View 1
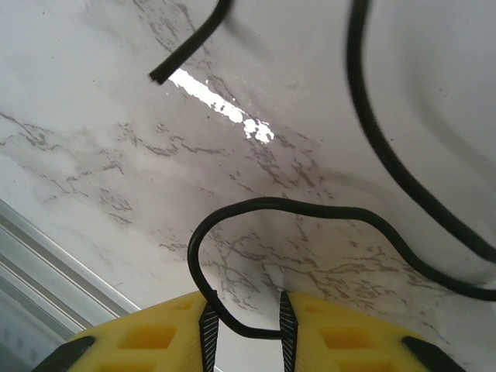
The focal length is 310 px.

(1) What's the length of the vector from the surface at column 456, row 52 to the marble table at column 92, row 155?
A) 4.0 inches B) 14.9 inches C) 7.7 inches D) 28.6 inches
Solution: A)
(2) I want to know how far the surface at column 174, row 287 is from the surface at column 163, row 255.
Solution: 0.6 inches
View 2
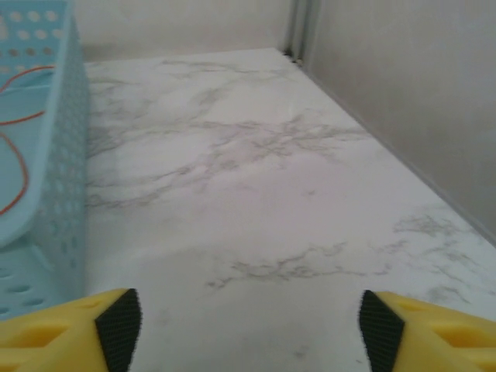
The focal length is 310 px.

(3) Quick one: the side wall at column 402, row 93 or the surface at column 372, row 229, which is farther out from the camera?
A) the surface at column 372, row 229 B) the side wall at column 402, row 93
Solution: B)
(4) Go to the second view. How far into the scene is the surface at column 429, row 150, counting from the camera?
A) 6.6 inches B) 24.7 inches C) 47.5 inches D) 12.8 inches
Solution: D)
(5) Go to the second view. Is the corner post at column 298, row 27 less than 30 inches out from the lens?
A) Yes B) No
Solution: A)
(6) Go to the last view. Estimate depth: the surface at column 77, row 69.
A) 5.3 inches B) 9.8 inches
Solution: B)
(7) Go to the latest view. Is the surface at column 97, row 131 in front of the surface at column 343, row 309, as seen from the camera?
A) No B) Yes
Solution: A)
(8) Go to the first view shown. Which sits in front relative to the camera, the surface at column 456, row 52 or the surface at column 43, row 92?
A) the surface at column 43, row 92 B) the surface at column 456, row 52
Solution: B)
